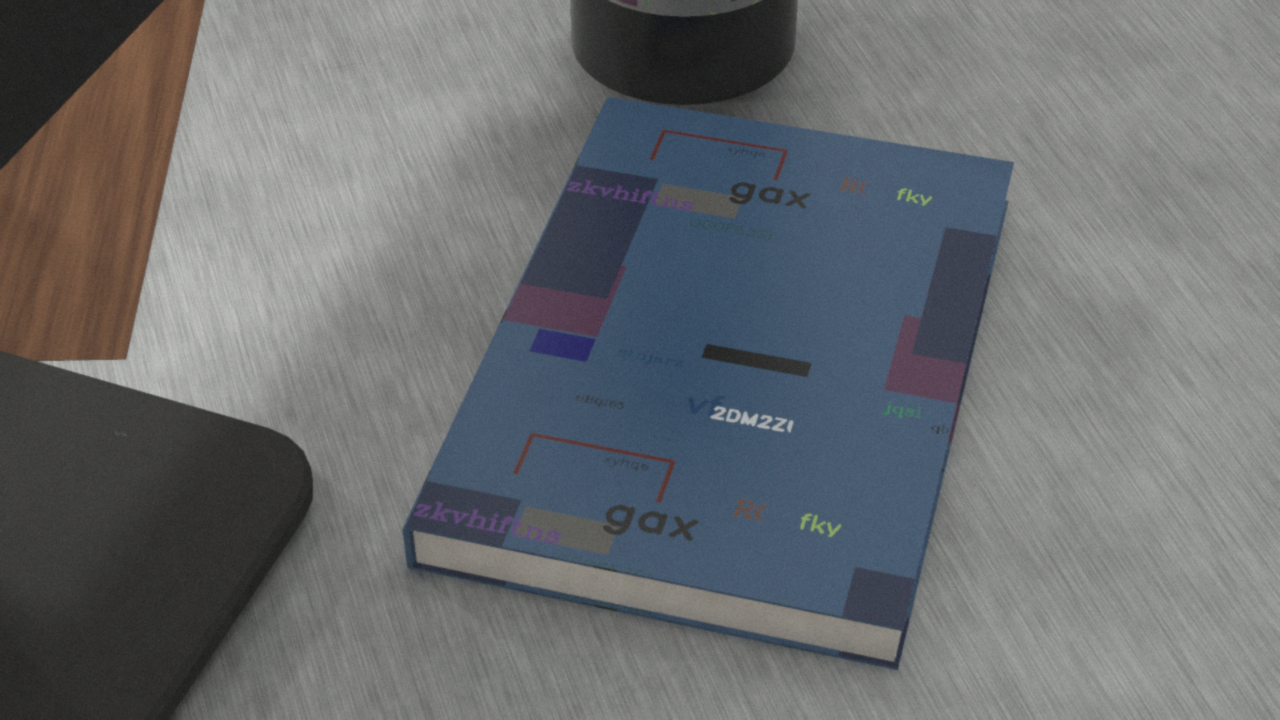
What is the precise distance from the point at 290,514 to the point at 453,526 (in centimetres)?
5.3

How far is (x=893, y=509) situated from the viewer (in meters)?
0.638

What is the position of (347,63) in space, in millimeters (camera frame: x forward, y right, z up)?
(833, -113, 114)

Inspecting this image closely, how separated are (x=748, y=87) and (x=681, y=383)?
18.0 cm

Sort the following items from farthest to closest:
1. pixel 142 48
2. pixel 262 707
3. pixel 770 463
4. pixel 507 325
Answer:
pixel 142 48, pixel 507 325, pixel 770 463, pixel 262 707

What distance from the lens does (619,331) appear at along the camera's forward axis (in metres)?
0.694

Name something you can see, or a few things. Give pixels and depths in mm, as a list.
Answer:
- book (725, 382): 677 mm

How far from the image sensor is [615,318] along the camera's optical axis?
0.699 m

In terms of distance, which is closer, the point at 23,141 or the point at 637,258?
the point at 23,141

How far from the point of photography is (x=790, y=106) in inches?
31.95

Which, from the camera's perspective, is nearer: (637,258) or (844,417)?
(844,417)

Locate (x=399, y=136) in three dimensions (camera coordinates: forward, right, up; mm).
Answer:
(799, -89, 83)

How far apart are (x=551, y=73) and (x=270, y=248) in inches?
5.50

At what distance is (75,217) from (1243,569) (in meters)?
0.415

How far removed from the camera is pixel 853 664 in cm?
61.9

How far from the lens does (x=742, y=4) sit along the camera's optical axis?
0.787m

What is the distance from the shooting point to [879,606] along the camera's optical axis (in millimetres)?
611

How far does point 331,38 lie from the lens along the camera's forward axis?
0.845m
